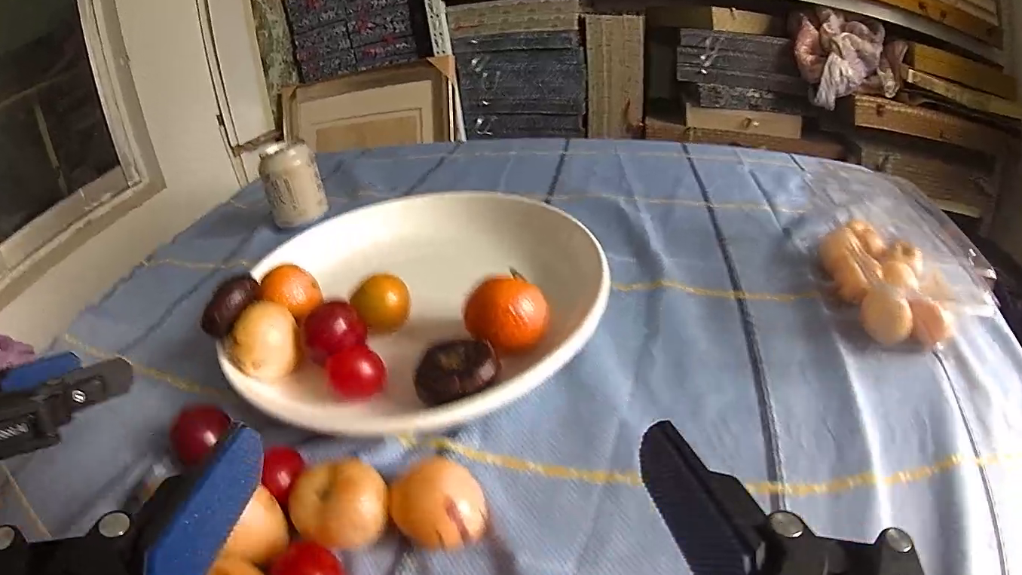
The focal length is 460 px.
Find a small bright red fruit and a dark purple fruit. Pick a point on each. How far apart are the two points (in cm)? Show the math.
Small bright red fruit: at (356, 370), depth ≈ 23.4 cm
Dark purple fruit: at (457, 370), depth ≈ 22.3 cm
Offset across the image ≈ 5.2 cm
Depth offset = 23.4 − 22.3 = 1.1 cm
Straight-line distance = √(offset across the image² + depth offset²) = √(5.2² + 1.1²) = 5.3 cm
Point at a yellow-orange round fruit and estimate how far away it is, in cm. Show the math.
Position in the image: (380, 301)
Edge pixels: (367, 277), (401, 328)
Size in pixels = √((401 − 367)² + (328 − 277)²) = 61 px
Actual size ≈ 3.7 cm
Distance from the camera = focal length × actual size ÷ size in pixels = 460 × 3.7 ÷ 61 = 27.9 cm
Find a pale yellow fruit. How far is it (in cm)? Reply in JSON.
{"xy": [264, 339], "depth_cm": 24.6}
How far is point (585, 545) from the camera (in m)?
0.17
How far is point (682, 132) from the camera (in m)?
1.11
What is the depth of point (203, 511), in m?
0.08
